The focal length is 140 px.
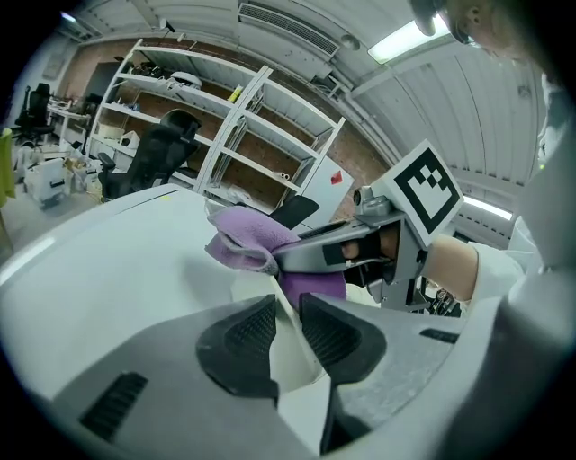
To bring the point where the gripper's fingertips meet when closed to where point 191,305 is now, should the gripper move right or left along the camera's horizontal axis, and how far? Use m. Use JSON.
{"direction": "left", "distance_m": 0.129}

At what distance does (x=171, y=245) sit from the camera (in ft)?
0.628

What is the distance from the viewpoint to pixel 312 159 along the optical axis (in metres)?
1.535

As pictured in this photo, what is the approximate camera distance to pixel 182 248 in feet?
0.667

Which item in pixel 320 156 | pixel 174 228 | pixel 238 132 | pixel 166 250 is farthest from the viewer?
pixel 238 132

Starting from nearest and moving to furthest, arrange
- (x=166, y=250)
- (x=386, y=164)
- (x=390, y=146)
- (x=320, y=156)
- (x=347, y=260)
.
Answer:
(x=347, y=260) < (x=166, y=250) < (x=320, y=156) < (x=390, y=146) < (x=386, y=164)

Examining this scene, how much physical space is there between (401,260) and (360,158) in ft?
8.901

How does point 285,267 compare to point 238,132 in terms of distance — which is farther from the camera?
point 238,132

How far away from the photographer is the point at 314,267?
0.122m

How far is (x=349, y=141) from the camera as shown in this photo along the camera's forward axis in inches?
78.64

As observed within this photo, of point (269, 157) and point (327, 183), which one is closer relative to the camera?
point (327, 183)

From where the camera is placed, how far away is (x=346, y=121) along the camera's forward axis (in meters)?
1.848

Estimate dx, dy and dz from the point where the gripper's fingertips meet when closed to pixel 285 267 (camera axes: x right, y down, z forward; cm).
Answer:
(-1.1, -1.3, 2.5)

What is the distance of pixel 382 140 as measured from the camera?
5.855 ft

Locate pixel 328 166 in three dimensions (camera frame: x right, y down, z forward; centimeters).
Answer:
(46.8, -72.3, 148.4)

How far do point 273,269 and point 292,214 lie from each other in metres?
0.949

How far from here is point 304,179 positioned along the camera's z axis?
1.445 meters

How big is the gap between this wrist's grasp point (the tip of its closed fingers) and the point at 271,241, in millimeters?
61

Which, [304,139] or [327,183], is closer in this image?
[327,183]

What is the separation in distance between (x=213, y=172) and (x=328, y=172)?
5.057ft

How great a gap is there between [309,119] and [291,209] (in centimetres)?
125.6

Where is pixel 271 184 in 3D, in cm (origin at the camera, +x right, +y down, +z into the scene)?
(-26.5, -65.9, 199.1)

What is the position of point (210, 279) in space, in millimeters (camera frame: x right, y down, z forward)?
(-122, 81, 187)

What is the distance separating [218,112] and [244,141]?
537mm

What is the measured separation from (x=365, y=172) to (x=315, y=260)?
9.232 ft

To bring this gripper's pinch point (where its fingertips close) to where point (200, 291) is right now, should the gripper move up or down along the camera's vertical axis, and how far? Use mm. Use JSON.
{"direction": "down", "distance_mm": 35}

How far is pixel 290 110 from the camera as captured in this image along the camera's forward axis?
1.407 m
